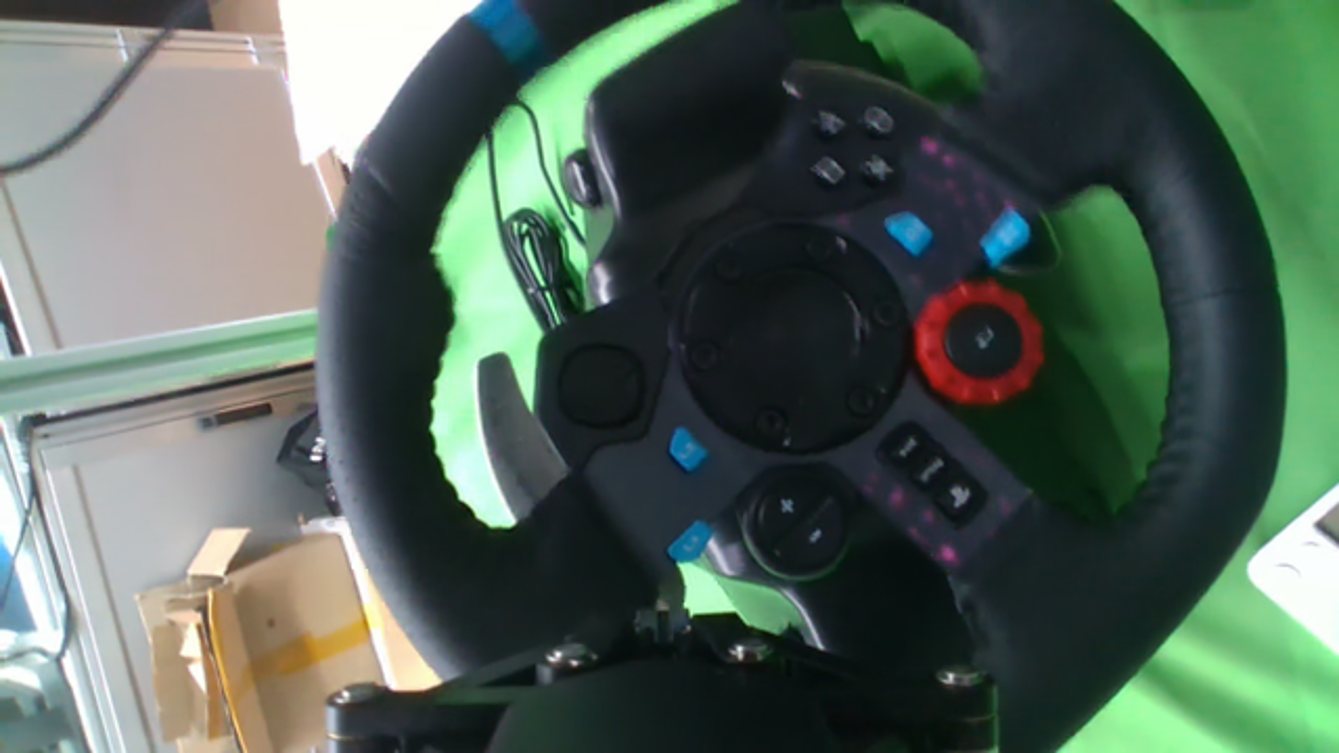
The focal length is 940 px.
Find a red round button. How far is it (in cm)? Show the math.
Pixel: (978, 327)
Edge pixels: (950, 291), (1008, 398)
Apparent size = √((1008 - 950)² + (398 - 291)²) = 122 px
Physical size ≈ 3.5 cm
Distance = focal length × physical size / apparent size = 940 × 3.5 / 122 = 27.0 cm
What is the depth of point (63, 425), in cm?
174.8
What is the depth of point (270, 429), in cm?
201.3
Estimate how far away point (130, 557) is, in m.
1.777
